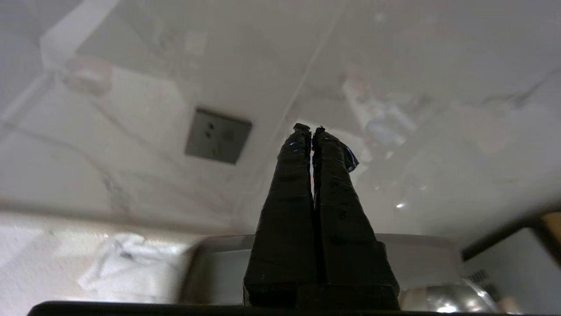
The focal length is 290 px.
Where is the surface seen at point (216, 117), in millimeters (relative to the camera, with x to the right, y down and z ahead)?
(-98, -66, 414)

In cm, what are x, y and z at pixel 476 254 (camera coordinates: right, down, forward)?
(56.4, 26.7, 83.2)

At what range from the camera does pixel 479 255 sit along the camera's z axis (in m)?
0.802

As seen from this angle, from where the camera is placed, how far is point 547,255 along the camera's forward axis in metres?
0.662

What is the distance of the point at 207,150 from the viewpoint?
1.491ft

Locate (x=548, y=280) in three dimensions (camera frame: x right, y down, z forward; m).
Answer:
(0.608, 0.269, 0.658)

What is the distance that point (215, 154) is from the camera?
18.21 inches

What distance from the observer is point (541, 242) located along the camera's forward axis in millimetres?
682

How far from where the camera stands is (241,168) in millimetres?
491

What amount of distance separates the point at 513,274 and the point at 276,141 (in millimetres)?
716

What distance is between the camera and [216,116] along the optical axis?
413mm

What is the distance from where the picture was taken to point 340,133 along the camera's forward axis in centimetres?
47.4

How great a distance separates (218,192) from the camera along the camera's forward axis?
0.527 metres
